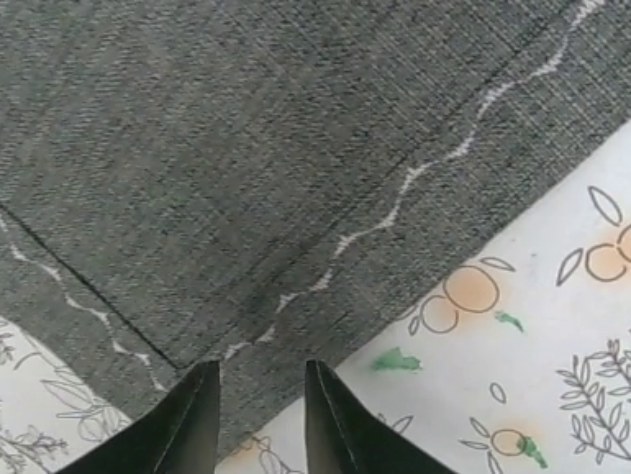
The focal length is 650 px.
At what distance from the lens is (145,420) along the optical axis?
0.10 metres

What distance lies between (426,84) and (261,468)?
0.375 ft

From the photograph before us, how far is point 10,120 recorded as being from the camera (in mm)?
166

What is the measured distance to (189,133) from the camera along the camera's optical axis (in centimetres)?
15.6

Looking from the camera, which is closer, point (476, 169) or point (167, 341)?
point (476, 169)

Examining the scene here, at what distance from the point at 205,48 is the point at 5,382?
4.85 inches

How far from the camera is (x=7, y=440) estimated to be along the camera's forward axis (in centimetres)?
20.1

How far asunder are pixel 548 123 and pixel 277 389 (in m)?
0.09

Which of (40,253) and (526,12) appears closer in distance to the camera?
(526,12)

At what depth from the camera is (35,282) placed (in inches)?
7.05

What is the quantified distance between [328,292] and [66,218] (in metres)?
0.07

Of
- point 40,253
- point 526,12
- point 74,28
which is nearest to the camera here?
point 526,12

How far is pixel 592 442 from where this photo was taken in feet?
0.52

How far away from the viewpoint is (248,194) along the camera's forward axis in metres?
0.16

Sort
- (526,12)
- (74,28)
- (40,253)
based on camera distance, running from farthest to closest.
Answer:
(40,253)
(74,28)
(526,12)

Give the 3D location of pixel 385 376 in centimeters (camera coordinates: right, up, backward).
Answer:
(1.8, -3.6, -16.6)

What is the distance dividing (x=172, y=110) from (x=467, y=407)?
10.4 centimetres

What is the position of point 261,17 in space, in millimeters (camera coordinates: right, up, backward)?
(-12, 48, -145)

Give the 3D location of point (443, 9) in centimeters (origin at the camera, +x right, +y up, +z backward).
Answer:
(2.6, 4.6, -13.8)

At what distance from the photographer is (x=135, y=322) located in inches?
6.95

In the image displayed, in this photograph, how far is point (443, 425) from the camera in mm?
166

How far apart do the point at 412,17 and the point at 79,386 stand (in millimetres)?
138

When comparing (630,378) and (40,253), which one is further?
(40,253)
